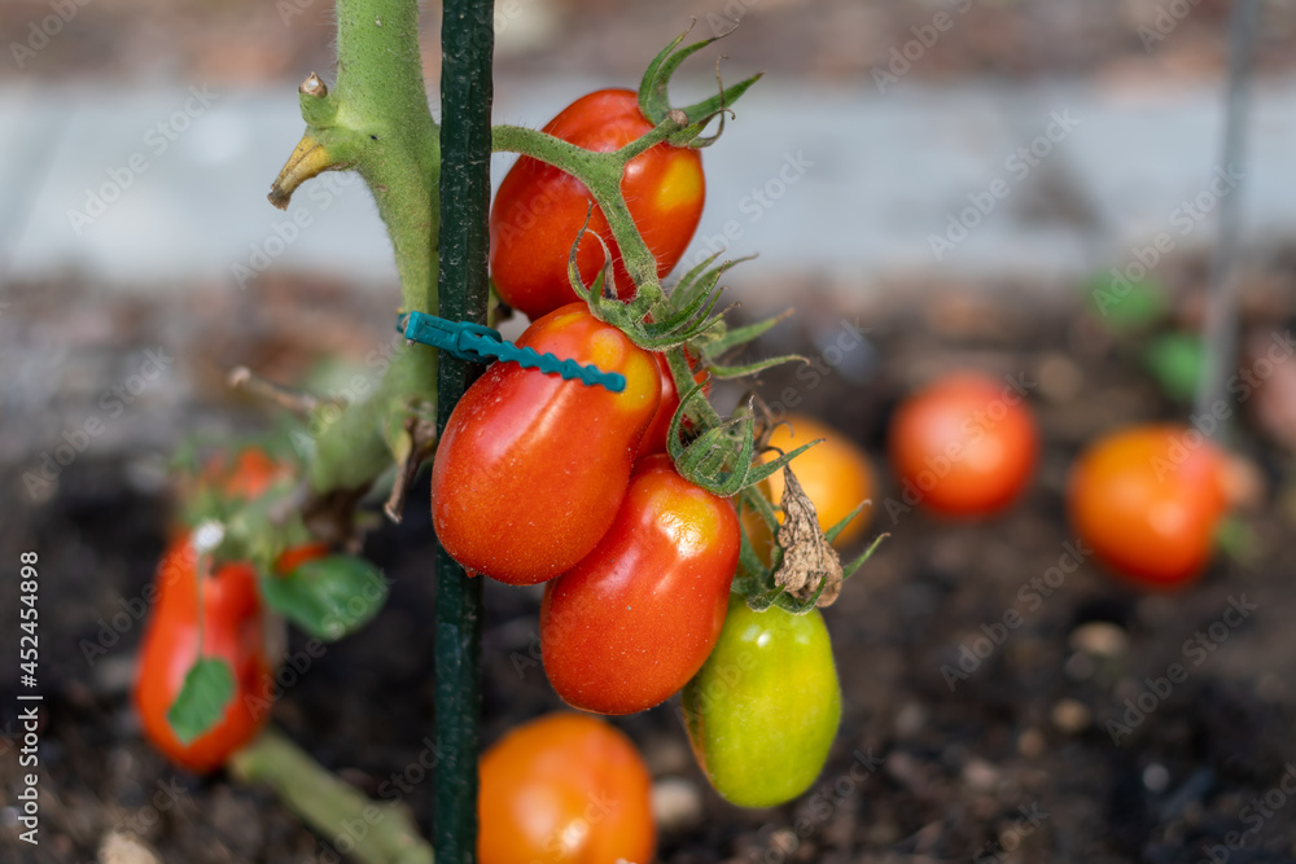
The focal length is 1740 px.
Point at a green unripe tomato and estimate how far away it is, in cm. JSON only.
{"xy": [763, 706], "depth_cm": 39.2}
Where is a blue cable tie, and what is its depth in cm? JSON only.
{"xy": [498, 349], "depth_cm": 36.5}
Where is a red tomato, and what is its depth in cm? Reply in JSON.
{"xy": [541, 454], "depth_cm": 35.5}
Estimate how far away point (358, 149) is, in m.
0.38
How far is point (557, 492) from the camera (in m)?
0.36
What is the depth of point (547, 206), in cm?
38.3
